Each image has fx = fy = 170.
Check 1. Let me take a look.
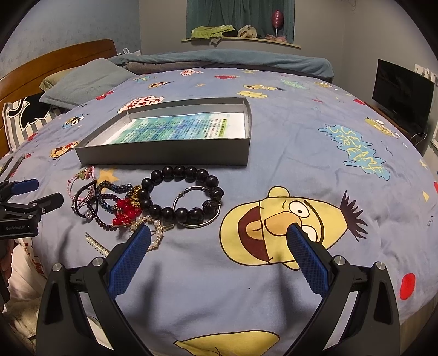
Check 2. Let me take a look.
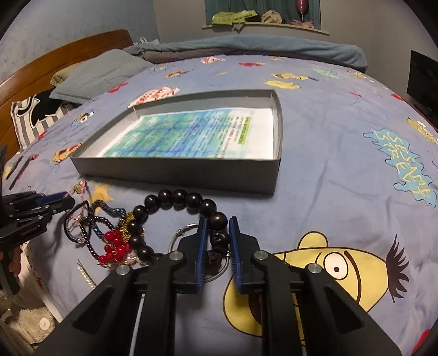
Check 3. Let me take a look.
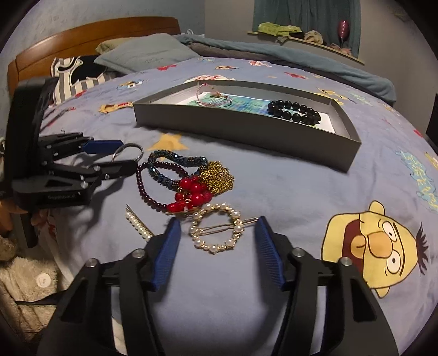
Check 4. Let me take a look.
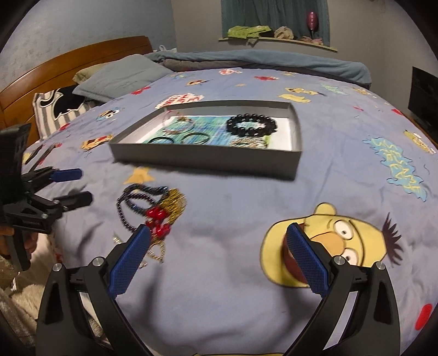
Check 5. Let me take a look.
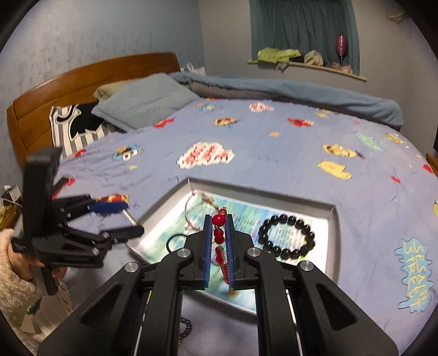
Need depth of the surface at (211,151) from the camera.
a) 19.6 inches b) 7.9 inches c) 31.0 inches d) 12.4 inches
a
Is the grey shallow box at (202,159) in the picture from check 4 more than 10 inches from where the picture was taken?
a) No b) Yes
a
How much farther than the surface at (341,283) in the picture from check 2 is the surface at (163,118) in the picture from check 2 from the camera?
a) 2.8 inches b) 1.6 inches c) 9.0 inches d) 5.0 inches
c
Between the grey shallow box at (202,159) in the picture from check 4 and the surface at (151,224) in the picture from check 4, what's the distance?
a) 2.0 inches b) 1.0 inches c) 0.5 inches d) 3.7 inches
d
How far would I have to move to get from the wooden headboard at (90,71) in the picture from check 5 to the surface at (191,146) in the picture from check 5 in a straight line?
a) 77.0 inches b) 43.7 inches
b
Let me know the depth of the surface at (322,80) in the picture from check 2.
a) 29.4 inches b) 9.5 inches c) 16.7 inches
c
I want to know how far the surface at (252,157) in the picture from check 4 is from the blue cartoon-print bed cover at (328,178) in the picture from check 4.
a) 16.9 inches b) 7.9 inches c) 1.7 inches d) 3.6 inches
d
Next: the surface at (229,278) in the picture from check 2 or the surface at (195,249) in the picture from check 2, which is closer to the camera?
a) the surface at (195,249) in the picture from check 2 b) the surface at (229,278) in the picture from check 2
a
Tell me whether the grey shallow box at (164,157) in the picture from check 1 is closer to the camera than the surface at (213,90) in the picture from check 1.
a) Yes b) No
a
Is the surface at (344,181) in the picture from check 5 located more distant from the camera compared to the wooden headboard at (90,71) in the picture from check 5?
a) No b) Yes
a
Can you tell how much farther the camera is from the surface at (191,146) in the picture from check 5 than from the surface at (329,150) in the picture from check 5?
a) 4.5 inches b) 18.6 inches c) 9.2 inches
a
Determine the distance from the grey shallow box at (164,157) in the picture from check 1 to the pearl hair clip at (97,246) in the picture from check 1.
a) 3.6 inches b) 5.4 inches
b
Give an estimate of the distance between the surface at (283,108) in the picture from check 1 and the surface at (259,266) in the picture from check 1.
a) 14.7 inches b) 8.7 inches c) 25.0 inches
a
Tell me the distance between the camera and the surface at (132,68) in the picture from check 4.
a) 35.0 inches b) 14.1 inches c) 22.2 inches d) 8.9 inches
a
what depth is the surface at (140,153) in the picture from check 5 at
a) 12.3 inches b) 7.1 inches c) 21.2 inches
c
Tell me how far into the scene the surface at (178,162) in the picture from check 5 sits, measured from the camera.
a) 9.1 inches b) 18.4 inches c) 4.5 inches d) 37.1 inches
b
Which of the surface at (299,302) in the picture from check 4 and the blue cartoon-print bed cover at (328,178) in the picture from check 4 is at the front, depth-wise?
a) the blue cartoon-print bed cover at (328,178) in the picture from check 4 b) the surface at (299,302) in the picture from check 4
b
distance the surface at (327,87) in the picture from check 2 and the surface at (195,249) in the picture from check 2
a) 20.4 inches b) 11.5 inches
a
